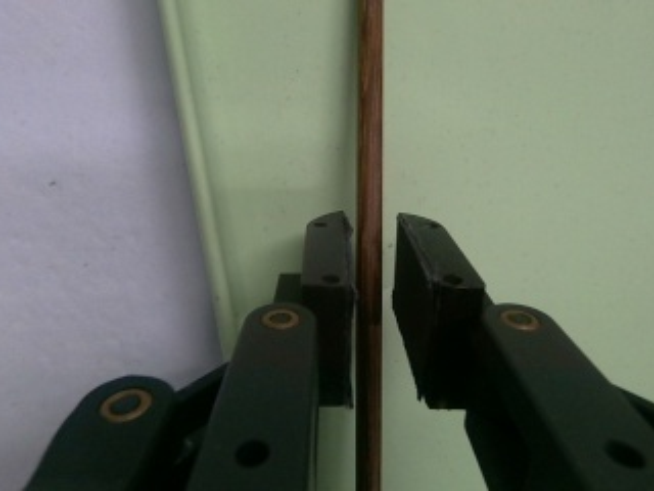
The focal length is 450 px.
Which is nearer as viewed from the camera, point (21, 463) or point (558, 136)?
point (21, 463)

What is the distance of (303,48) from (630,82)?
134 millimetres

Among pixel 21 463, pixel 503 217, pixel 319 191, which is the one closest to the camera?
pixel 21 463

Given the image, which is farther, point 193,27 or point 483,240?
point 483,240

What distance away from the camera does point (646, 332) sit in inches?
6.08

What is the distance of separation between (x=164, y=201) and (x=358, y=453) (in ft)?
0.225

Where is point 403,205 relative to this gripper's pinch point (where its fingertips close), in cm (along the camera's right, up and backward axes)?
(1.1, 1.3, -0.9)

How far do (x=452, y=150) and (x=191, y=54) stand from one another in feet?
0.247

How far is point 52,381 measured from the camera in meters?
0.089

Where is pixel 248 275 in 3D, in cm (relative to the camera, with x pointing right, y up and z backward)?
(-1.8, -0.7, -10.2)

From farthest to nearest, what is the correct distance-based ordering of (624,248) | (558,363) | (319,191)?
(624,248) → (319,191) → (558,363)

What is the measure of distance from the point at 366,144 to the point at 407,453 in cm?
7.8

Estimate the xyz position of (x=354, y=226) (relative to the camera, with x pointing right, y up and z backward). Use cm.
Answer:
(0.6, 0.4, -10.1)

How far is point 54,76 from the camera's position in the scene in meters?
0.095

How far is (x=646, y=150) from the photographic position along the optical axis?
0.548ft

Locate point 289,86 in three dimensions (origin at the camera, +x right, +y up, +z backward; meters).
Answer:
(-0.010, 0.040, -0.112)

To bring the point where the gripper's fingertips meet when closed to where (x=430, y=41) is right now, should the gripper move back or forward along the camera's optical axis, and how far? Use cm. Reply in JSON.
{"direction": "forward", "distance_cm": 2.0}

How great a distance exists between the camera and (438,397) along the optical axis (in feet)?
0.258

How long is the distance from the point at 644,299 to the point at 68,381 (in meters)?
0.178

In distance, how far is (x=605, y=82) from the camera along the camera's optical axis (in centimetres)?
16.2

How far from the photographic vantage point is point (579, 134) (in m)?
0.153

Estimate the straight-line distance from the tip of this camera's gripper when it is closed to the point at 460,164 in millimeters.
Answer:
43

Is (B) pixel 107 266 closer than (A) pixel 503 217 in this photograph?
Yes

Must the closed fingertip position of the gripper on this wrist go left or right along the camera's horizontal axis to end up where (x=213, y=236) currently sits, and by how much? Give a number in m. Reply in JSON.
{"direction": "left", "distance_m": 0.036}

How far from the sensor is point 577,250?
0.145 meters

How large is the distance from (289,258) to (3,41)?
0.076 m

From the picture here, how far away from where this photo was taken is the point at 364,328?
0.093 metres
